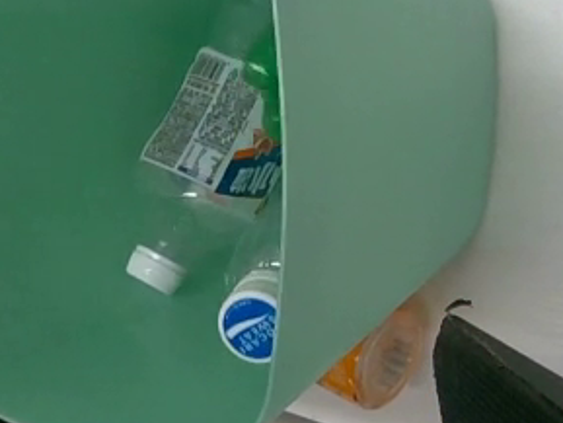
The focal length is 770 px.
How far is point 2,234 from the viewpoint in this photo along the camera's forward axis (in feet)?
1.201

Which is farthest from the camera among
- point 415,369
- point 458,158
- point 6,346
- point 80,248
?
point 415,369

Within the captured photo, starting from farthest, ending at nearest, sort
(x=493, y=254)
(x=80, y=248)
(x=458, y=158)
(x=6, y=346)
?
(x=493, y=254) → (x=80, y=248) → (x=458, y=158) → (x=6, y=346)

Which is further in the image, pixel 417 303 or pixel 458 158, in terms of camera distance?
pixel 417 303

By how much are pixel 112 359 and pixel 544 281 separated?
24.7 cm

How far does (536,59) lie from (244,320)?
23.5 centimetres

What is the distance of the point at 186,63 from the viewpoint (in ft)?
1.546

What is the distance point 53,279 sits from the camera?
37.7cm

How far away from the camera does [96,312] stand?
372 millimetres

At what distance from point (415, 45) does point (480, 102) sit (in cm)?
10.9

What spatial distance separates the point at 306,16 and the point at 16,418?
0.195 metres

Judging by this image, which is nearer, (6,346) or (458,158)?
(6,346)

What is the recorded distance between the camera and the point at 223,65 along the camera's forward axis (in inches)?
15.95

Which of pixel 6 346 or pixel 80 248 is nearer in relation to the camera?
pixel 6 346

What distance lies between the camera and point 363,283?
0.906ft

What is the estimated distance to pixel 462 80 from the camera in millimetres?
358

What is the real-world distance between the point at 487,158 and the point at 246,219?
0.449ft

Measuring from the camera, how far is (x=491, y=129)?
0.425m

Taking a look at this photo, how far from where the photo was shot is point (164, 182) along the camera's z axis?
1.325ft

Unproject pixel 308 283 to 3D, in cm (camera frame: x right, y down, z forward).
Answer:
(0.8, 2.2, 23.3)

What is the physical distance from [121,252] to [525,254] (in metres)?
0.227

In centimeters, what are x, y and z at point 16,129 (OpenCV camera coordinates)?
(-13.2, -4.1, 37.5)

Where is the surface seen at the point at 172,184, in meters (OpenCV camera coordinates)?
(-0.058, -0.014, 0.400)
